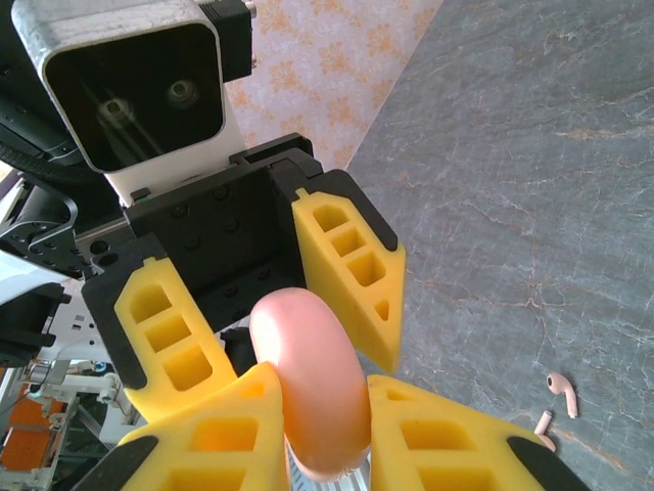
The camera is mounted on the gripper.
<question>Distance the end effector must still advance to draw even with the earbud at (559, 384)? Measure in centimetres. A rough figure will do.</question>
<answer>15</answer>
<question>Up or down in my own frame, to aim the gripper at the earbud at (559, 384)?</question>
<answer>down</answer>
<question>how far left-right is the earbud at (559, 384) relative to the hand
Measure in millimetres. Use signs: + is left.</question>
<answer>-173</answer>
